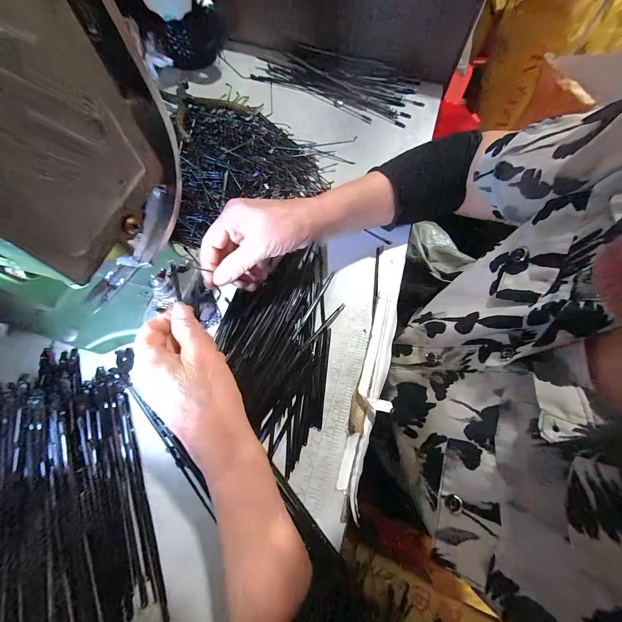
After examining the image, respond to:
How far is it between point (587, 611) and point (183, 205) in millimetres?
435

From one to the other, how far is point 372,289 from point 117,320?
27.0 cm

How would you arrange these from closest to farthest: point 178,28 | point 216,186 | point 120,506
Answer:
point 120,506, point 216,186, point 178,28

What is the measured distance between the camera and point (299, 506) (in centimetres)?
23.2

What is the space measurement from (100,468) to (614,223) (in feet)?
1.421

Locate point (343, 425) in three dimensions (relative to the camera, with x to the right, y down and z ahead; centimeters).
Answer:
(3.1, 10.9, 25.7)

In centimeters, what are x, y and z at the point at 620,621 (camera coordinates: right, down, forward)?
(13.0, 13.1, 11.3)

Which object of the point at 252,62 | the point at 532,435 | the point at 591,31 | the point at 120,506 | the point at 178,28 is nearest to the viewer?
the point at 532,435

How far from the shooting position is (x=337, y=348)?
28.6 cm

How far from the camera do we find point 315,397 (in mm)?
266

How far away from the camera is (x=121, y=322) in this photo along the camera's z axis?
0.269 m

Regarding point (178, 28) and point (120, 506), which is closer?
point (120, 506)

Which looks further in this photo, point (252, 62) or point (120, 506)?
point (252, 62)

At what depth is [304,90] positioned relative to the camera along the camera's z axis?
1.429 ft

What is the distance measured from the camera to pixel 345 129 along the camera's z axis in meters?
0.405

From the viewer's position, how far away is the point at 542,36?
1.049 m

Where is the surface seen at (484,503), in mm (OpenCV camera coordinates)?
(117, 129, 181)

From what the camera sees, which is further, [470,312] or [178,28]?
[178,28]

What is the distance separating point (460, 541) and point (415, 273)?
490 mm

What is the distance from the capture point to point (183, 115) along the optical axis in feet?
1.274

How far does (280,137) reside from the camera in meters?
0.389

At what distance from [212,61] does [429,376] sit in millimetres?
594

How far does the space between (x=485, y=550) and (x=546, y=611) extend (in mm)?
37
